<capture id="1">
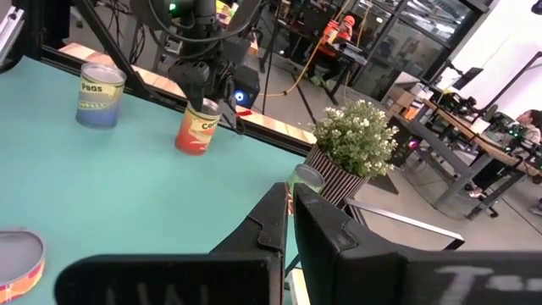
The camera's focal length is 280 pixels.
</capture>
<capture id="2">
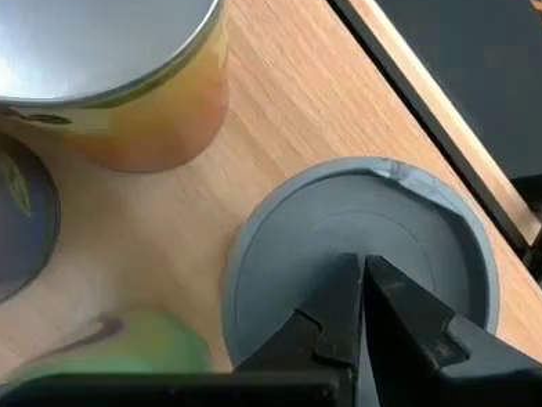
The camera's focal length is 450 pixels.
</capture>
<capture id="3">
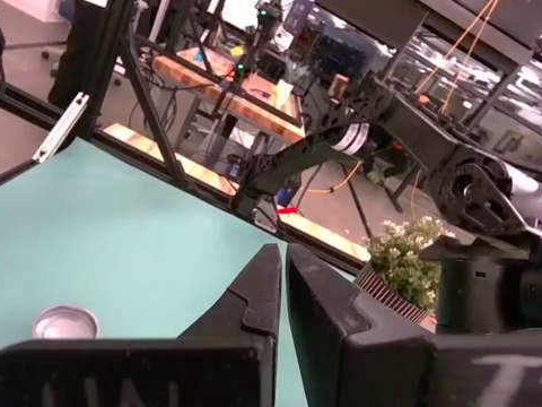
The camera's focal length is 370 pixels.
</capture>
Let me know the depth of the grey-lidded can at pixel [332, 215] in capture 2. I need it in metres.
Roughly 0.11 m
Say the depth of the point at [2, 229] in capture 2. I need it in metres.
Roughly 0.13 m
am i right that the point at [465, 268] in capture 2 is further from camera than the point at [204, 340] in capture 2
No
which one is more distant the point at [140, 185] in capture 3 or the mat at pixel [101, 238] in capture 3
The point at [140, 185] in capture 3
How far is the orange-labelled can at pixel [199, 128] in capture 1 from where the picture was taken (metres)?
Roughly 0.52 m
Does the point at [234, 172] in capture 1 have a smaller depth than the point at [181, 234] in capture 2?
No
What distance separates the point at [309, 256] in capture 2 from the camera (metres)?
Roughly 0.11 m
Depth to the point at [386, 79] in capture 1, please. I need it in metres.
Roughly 4.68 m
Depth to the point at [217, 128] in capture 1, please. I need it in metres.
Roughly 0.68 m
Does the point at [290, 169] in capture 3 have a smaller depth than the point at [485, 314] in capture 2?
No
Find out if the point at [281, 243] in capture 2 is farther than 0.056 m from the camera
Yes
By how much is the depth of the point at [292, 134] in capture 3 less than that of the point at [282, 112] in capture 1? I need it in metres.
1.46 m
